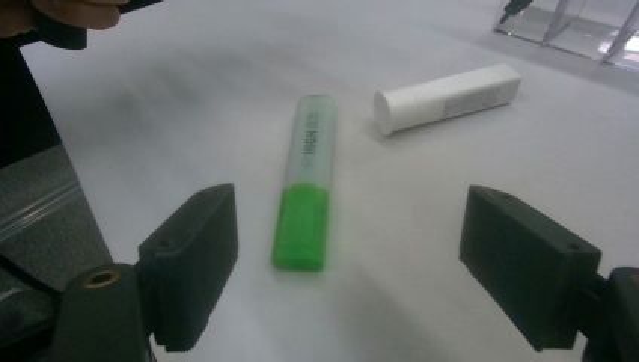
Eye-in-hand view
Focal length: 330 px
Of the spot at column 207, row 243 and the spot at column 621, row 205, the one in front from the camera's view is the spot at column 207, row 243.
The z-distance from the camera to the highlighter located at column 306, row 198 is 0.161 m.
The spot at column 561, row 261 is at a depth of 0.064 m.
When the spot at column 544, row 139 and the spot at column 430, row 272 are compared by camera distance, the farther is the spot at column 544, row 139.
